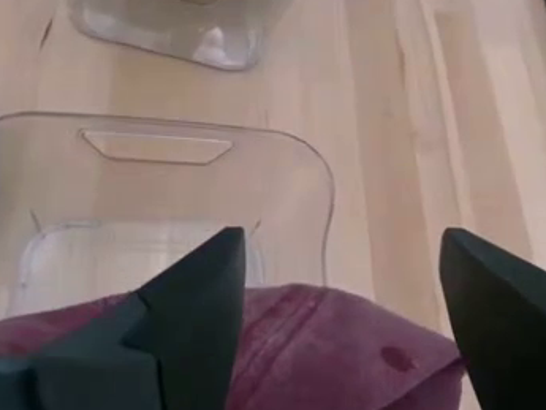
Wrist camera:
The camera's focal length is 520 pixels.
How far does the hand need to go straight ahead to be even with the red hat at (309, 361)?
12 millimeters

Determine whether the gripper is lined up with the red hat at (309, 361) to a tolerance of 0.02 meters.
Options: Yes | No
No

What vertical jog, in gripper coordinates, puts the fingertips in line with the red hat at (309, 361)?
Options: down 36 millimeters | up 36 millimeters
down 36 millimeters

